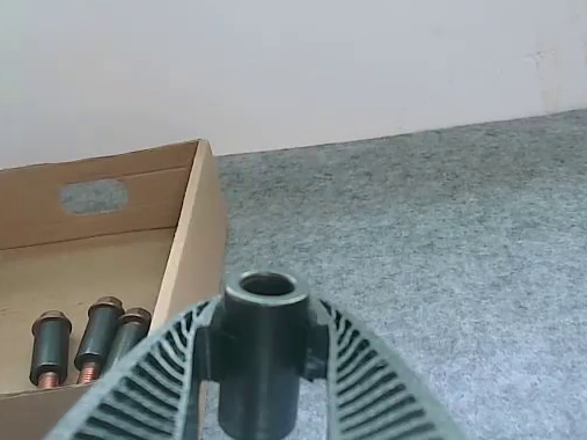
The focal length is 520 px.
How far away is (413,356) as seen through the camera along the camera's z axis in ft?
0.88

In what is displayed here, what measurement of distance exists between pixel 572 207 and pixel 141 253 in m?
0.30

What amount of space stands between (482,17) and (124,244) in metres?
0.33

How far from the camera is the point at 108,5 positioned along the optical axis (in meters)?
0.41

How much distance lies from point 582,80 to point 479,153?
0.11 metres

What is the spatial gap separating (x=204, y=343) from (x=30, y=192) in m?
0.32

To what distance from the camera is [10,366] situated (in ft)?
1.04

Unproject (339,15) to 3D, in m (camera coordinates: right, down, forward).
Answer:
(0.036, -0.159, 0.405)

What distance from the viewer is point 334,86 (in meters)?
0.44

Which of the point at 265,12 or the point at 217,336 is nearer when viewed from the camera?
the point at 217,336

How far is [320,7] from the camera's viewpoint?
40.3 centimetres

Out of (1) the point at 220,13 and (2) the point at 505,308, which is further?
(1) the point at 220,13

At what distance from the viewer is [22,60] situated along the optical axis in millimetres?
437

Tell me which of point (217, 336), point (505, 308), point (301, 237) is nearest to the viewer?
point (217, 336)

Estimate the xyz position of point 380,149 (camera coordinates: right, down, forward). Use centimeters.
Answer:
(7.7, -6.2, 45.6)

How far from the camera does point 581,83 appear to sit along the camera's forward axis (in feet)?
1.40

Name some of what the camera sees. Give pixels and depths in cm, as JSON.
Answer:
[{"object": "pale wall", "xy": [353, 33], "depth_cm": 41.2}, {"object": "black sleeve", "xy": [261, 354], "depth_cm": 12.1}]

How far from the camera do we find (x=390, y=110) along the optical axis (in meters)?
0.45
